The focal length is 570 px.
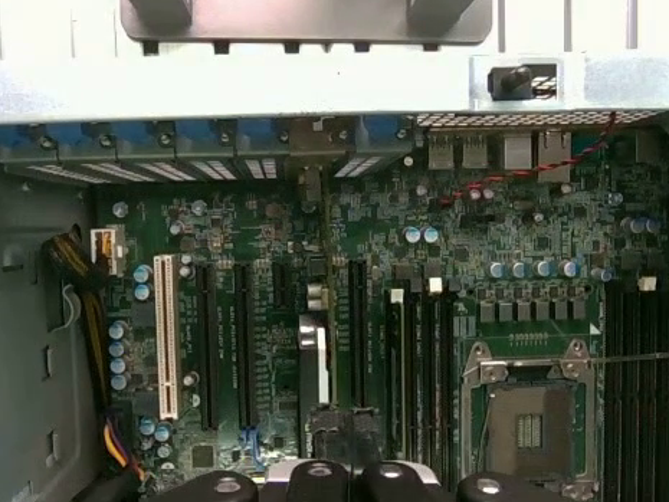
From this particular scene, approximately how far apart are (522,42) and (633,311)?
16.5cm

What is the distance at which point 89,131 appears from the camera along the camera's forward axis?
183 mm

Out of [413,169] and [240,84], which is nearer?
[240,84]

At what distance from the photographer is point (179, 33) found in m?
0.31

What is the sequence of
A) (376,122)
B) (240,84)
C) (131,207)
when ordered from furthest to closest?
1. (131,207)
2. (376,122)
3. (240,84)

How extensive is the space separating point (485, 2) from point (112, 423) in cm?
30.5

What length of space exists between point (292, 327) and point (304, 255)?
3.9cm

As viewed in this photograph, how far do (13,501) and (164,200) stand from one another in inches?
6.14

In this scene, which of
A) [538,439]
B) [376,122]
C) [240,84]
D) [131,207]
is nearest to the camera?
[240,84]

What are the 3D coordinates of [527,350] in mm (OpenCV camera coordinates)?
(107, 55, 318)

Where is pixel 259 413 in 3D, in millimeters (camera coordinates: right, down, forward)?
(-41, 89, 307)

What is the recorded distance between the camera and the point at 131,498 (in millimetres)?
250

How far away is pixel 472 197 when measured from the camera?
30.0 cm

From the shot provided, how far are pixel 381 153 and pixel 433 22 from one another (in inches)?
6.04

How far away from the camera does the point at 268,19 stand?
31.5cm

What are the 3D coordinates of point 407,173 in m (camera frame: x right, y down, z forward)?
(0.039, -0.042, 0.308)

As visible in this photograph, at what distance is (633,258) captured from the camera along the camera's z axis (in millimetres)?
317

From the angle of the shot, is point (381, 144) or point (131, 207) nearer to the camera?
point (381, 144)

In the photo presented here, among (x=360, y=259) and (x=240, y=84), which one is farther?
(x=360, y=259)

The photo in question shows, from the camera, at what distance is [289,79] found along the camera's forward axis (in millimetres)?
154

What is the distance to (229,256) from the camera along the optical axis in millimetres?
302

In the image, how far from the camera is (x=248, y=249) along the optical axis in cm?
30.3

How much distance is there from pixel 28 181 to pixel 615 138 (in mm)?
288
